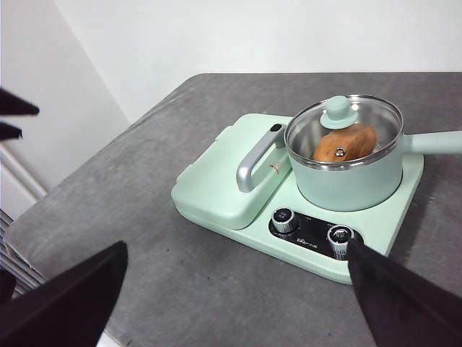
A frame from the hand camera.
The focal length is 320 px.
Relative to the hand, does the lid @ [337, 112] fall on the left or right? Right.
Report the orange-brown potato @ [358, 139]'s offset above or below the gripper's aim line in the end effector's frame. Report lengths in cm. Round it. Down by 4 centimetres.
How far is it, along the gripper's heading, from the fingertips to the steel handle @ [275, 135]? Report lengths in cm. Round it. Approximately 40 centimetres.
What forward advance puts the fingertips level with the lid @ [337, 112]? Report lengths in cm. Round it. Approximately 32 centimetres.
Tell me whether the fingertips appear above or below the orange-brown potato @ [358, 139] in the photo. Below.
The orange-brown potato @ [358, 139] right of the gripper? Yes.
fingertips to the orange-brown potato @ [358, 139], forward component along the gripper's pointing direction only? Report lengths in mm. Approximately 320 millimetres.
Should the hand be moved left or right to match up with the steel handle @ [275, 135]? Right.
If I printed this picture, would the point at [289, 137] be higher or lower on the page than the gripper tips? Higher.
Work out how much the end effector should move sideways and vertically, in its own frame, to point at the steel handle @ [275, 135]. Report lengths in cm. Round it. Right by 6 centimetres, then down by 6 centimetres.
